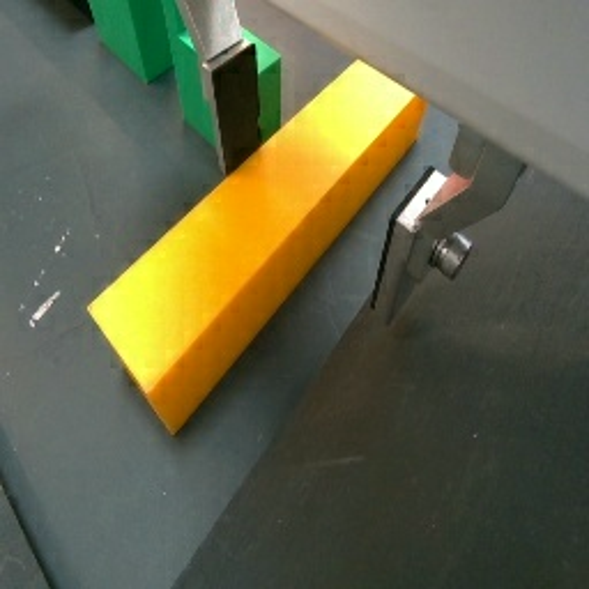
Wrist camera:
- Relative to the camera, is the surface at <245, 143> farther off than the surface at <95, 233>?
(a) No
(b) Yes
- a
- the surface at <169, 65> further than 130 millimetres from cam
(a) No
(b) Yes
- b
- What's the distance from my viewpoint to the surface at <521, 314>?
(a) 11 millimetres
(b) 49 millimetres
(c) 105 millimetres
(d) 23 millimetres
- c
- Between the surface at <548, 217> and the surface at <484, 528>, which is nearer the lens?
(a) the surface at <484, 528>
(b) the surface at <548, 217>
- a
